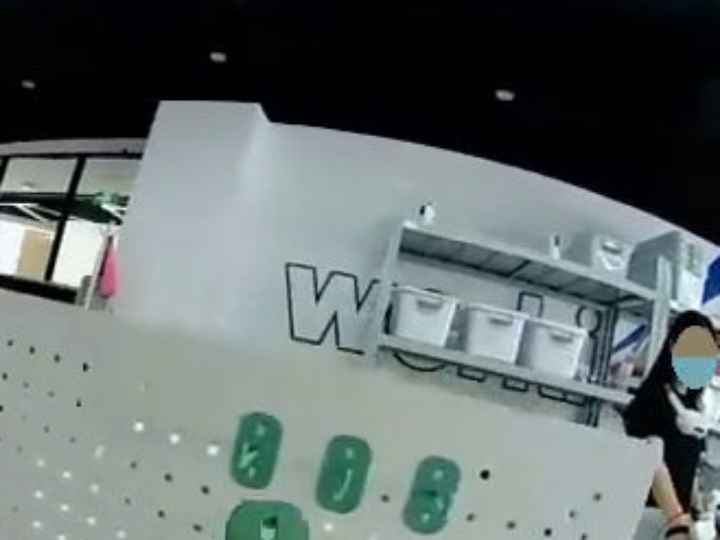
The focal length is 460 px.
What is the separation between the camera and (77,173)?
11.690 feet

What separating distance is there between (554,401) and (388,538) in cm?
266.9

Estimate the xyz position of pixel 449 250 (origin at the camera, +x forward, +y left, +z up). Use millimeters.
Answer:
(2492, -488, 115)

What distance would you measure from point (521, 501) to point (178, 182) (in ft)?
9.481

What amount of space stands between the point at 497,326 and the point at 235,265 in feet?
5.106

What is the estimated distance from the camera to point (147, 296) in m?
2.586

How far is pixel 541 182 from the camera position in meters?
2.909

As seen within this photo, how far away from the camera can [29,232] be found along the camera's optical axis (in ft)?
11.369

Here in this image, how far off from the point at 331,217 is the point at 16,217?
10.134ft

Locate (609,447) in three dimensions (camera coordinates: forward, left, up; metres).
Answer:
(0.231, -0.153, -0.093)

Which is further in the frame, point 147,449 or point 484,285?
point 484,285

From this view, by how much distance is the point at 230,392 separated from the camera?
247mm

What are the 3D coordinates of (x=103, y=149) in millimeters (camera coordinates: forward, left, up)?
(3542, 2153, 1154)

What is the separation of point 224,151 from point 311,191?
1.989ft

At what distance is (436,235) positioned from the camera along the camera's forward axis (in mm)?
2290

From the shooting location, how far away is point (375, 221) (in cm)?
285.8

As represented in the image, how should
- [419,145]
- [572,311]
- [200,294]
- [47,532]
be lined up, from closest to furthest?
[47,532] < [200,294] < [572,311] < [419,145]

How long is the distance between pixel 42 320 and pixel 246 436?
0.551 ft

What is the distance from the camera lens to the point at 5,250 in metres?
3.430

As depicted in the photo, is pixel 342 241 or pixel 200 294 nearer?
pixel 200 294

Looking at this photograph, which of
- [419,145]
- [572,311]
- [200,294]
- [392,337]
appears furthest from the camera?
[419,145]

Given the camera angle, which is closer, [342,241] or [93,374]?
[93,374]

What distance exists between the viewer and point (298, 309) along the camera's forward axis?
2737 mm
